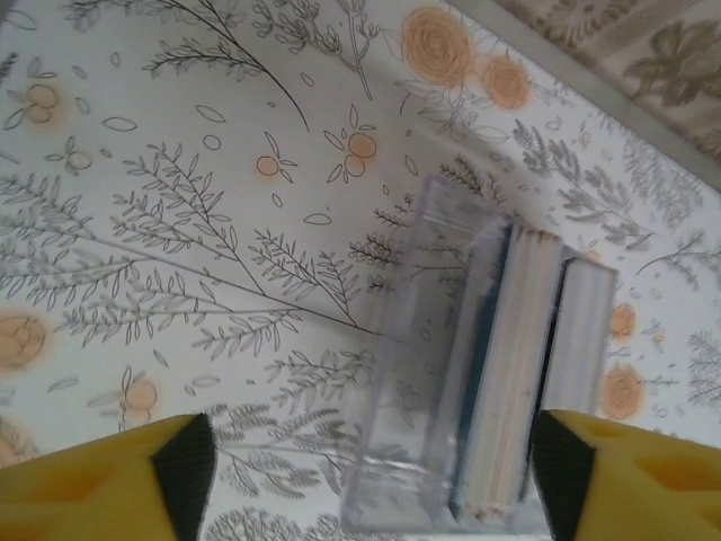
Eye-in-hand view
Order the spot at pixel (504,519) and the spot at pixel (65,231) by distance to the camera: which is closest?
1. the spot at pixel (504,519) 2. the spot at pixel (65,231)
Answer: 1. the spot at pixel (504,519)
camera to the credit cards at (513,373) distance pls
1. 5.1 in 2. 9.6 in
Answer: 1. 5.1 in
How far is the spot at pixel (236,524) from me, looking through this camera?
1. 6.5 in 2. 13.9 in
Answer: 1. 6.5 in
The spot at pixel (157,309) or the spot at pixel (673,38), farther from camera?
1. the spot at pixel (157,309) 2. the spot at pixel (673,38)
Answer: 2. the spot at pixel (673,38)
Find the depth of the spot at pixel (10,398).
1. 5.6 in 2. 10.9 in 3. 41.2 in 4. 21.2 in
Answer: 1. 5.6 in
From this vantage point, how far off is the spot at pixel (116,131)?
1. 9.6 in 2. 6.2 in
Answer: 2. 6.2 in
